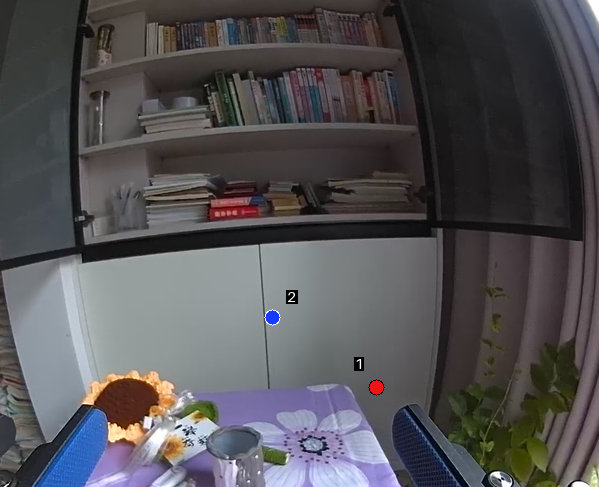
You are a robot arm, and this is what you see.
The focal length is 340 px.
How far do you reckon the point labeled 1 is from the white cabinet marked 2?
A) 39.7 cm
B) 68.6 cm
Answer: A) 39.7 cm
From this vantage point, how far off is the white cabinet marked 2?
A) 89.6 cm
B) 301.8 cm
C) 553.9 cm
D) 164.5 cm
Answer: A) 89.6 cm
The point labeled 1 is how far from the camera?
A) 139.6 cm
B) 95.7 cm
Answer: B) 95.7 cm
